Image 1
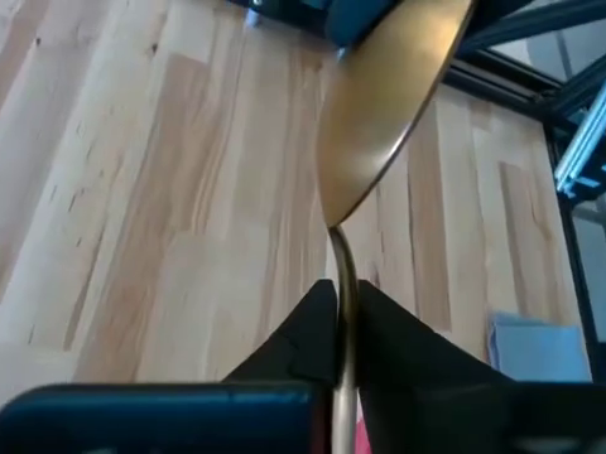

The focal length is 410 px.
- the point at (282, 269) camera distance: 35 centimeters
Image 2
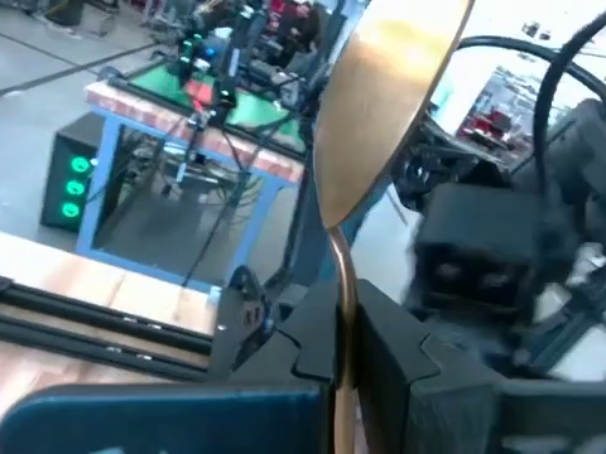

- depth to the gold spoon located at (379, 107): 9 centimeters
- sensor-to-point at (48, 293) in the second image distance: 55 centimeters
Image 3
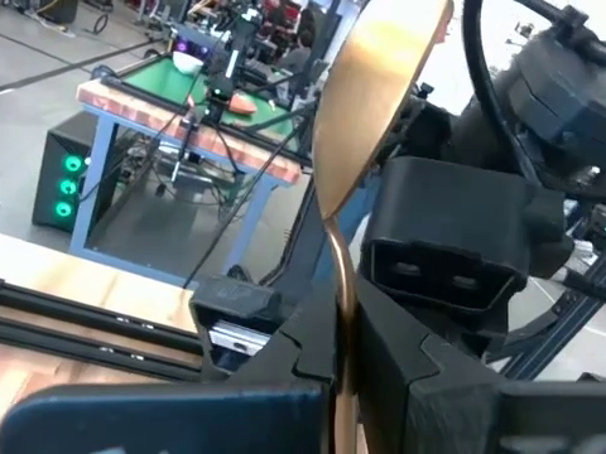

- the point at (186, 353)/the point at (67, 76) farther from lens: the point at (67, 76)
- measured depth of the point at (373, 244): 16 centimeters
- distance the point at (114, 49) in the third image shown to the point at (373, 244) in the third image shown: 492 centimeters
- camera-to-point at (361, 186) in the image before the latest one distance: 9 centimeters
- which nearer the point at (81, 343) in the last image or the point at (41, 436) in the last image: the point at (41, 436) in the last image
